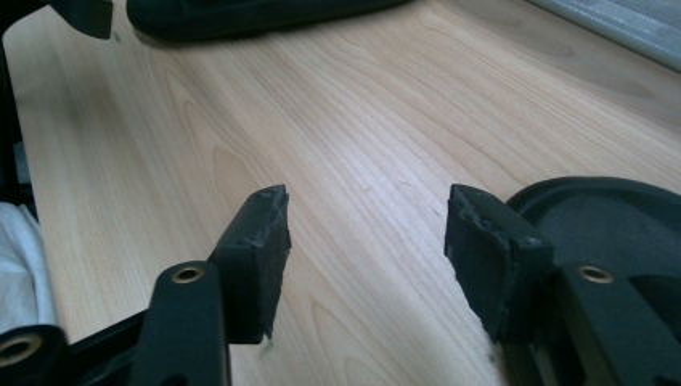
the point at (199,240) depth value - 8.2in.
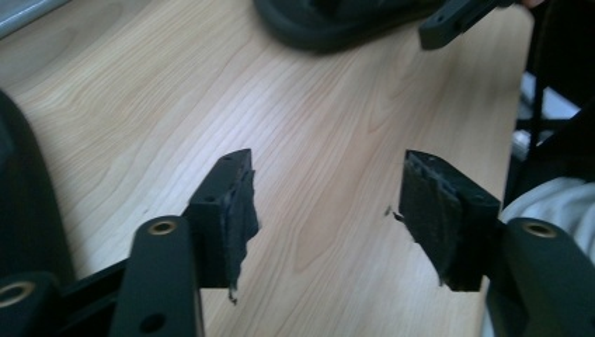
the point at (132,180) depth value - 7.2in.
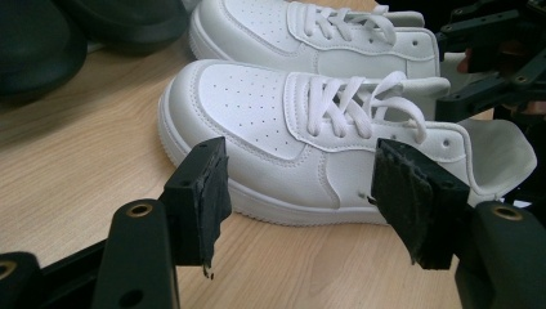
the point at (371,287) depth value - 8.2in.
